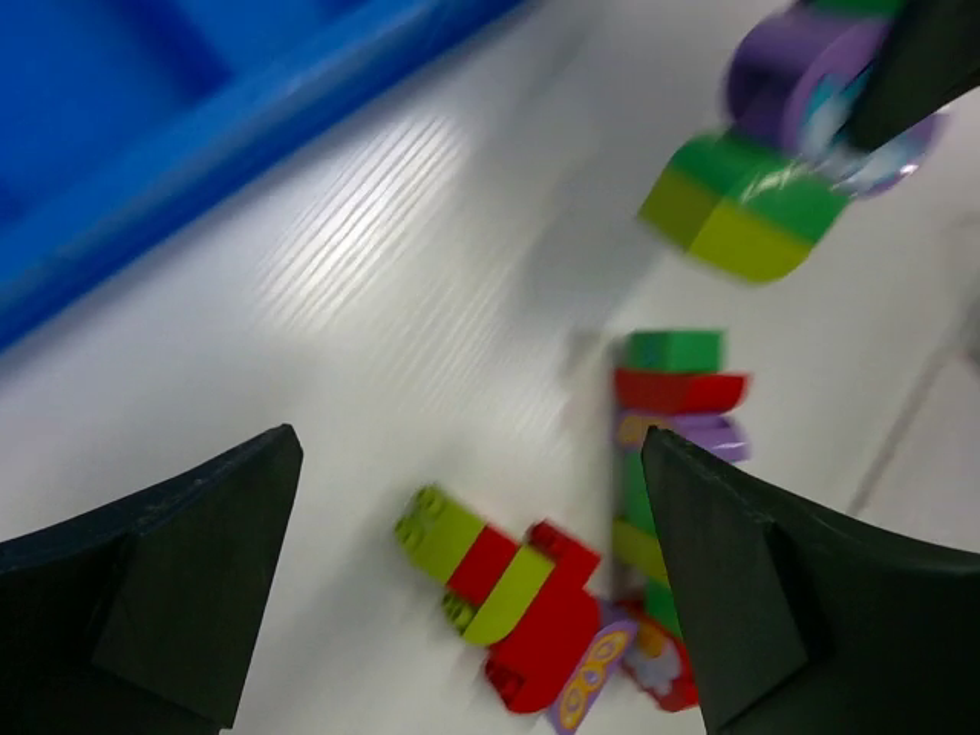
Operator: Which lies nearer to the arm's fingertips, the blue tray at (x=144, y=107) or the green brick at (x=679, y=351)? Answer in JSON.
Robot: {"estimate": "green brick"}
